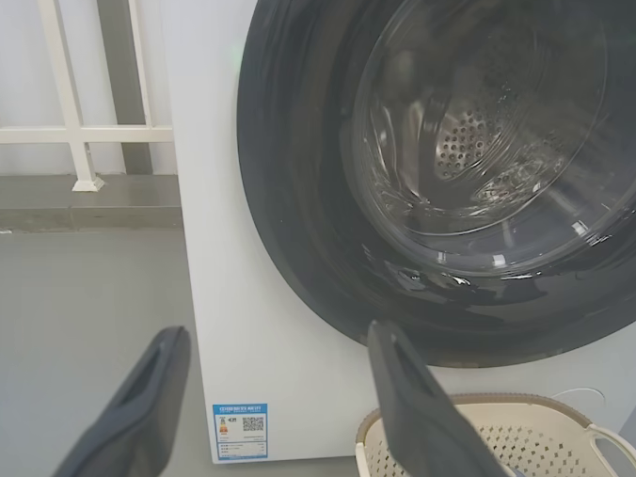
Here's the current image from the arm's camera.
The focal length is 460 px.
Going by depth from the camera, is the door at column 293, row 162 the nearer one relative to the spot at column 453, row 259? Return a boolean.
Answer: true
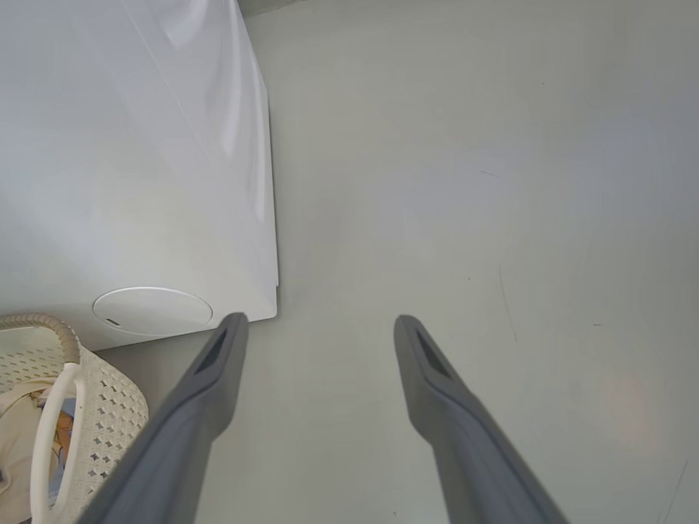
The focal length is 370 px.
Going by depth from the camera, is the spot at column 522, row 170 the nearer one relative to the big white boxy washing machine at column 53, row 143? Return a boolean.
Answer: false
